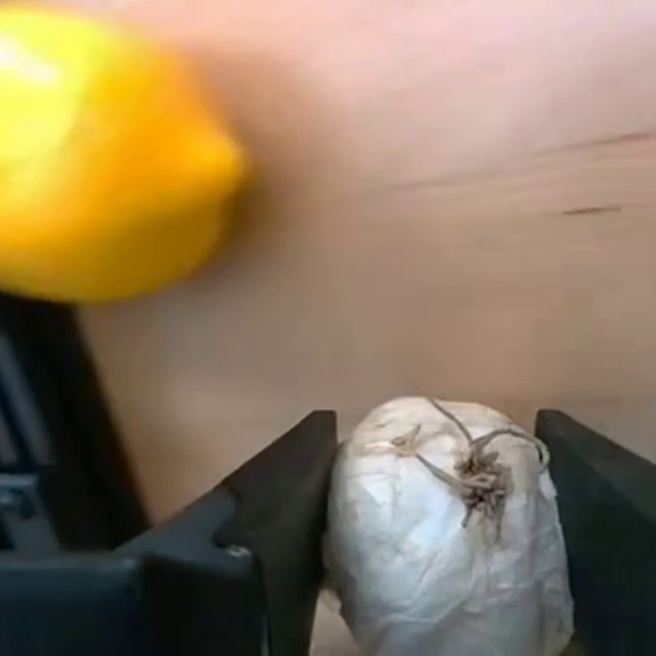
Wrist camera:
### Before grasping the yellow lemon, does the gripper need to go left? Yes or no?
Yes.

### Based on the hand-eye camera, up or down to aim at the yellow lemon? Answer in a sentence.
For the jaws to point directly at the yellow lemon, the camera frame direction is up.

